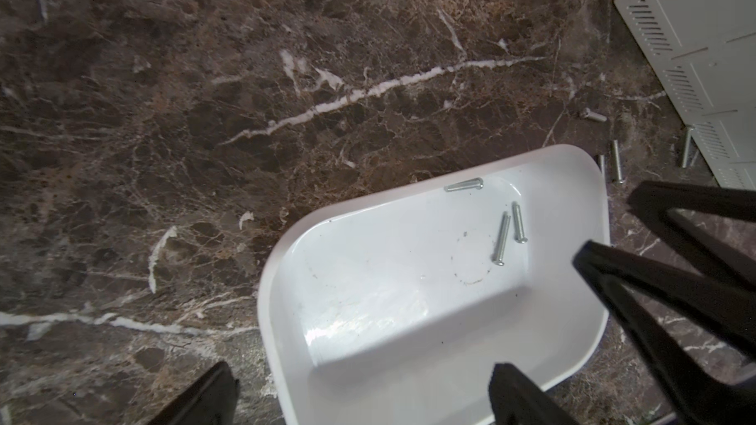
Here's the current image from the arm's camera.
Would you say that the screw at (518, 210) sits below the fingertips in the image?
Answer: no
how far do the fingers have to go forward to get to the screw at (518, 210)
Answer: 16.8 cm
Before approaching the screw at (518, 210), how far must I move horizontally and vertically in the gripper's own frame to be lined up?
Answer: 14.0 cm right / 2.0 cm down
